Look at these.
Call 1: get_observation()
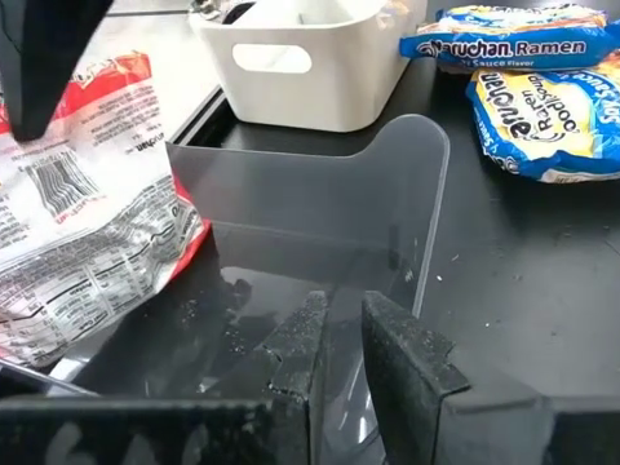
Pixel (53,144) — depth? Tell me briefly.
About 163 mm.

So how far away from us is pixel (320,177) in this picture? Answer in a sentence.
The camera is 207 mm from pixel (320,177).

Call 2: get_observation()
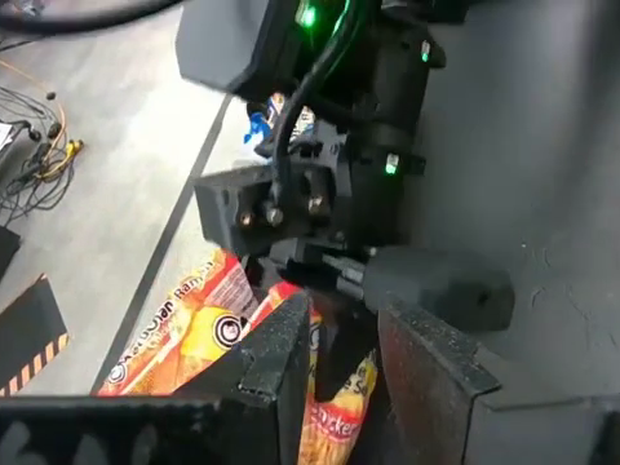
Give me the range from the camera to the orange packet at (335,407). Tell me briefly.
236 mm from the camera.

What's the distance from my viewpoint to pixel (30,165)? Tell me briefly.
About 2666 mm from the camera.

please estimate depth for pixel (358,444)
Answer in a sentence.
That's 289 mm.

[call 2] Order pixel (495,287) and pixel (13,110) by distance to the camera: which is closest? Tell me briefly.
pixel (495,287)

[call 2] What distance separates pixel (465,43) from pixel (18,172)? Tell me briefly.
About 3042 mm, straight-line.

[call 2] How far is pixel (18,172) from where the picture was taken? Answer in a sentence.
I'd say 2685 mm.

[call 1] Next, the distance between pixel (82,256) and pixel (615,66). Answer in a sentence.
I get 313 mm.

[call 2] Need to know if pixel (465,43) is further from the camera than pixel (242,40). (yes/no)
Yes

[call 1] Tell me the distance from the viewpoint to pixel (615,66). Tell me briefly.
Looks like 254 mm.

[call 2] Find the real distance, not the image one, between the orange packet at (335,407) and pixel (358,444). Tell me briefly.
Close to 74 mm.

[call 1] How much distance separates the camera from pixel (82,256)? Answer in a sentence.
I'd estimate 175 mm.

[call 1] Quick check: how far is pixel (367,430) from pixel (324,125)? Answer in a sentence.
It comes to 212 mm.

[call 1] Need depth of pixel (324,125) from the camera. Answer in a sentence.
I'd estimate 308 mm.

